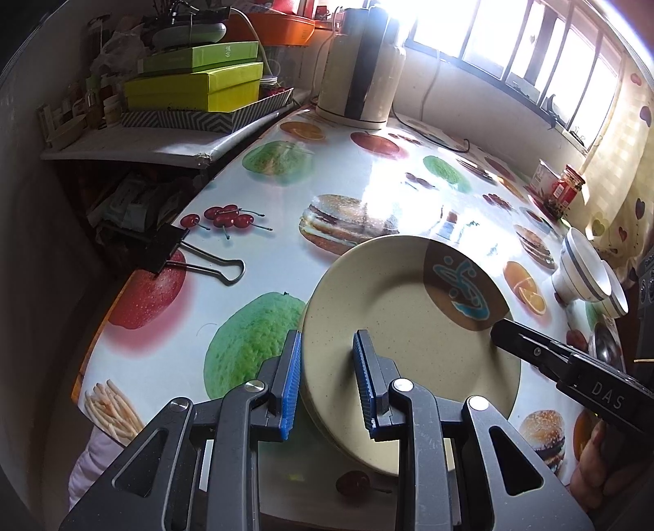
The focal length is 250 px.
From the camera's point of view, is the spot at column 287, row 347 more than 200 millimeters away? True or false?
false
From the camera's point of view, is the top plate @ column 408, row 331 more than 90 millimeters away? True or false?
true
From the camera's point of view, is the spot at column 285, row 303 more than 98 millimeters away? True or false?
true
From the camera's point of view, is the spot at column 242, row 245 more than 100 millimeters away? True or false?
true
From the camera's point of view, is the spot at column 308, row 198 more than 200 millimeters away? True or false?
true
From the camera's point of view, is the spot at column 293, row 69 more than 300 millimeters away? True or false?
true
